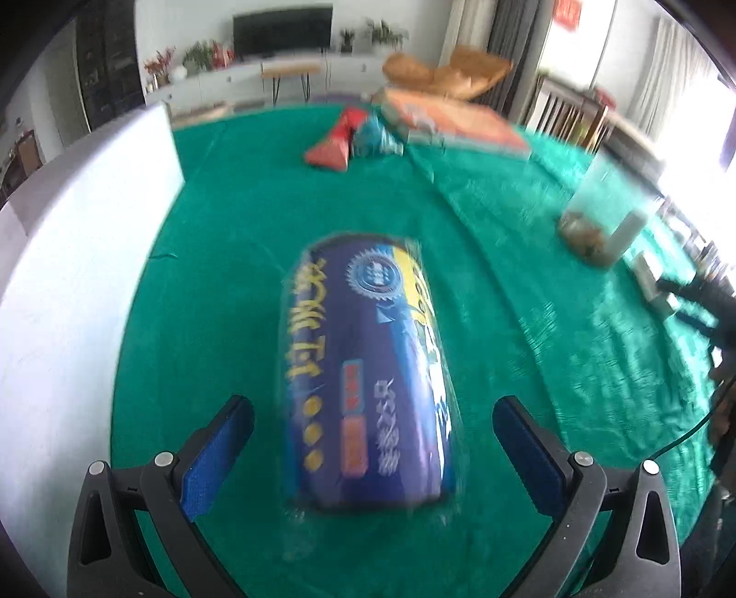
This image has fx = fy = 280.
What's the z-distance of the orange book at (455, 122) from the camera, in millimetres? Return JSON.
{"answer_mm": 320}
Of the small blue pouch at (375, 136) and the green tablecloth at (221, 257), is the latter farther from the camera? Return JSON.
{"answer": false}
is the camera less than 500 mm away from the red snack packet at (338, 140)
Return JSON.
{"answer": true}
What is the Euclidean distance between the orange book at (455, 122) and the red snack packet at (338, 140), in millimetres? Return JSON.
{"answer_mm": 195}
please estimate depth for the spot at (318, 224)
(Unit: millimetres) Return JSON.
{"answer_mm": 203}
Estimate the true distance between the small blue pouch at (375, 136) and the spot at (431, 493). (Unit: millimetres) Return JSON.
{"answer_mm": 296}
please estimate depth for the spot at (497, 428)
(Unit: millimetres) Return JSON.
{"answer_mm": 103}
